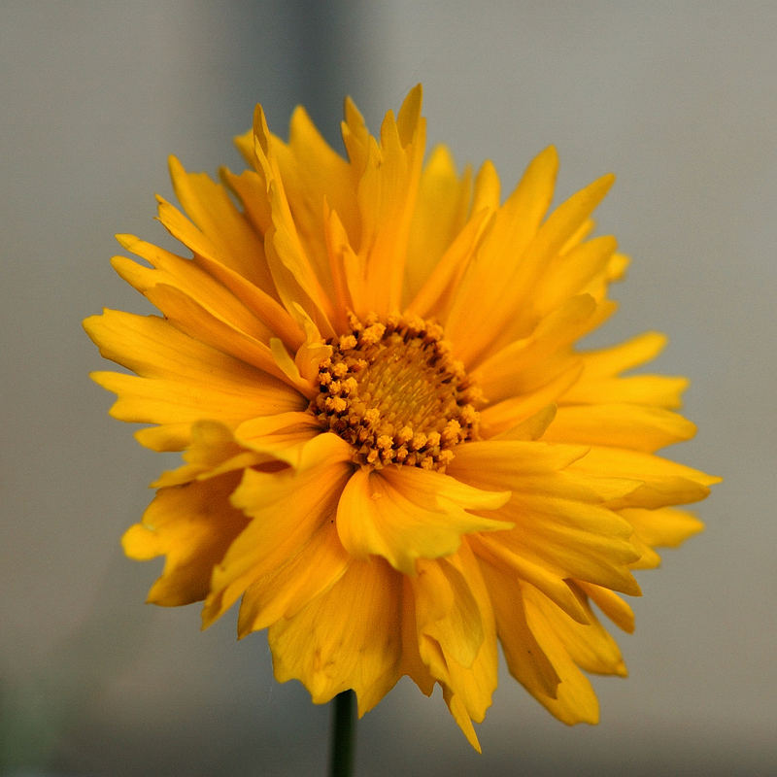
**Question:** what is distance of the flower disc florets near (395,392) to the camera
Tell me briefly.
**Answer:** The depth of the flower disc florets near (395,392) is 10.0 centimeters.

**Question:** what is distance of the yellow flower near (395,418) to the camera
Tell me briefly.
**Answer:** The depth of the yellow flower near (395,418) is 9.7 centimeters.

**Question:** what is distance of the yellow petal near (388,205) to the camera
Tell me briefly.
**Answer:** The depth of the yellow petal near (388,205) is 9.4 centimeters.

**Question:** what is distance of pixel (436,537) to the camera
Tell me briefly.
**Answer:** The depth of pixel (436,537) is 8.1 centimeters.

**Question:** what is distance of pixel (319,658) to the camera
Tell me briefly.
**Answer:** The depth of pixel (319,658) is 8.5 centimeters.

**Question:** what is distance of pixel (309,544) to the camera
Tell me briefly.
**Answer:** The depth of pixel (309,544) is 8.7 centimeters.

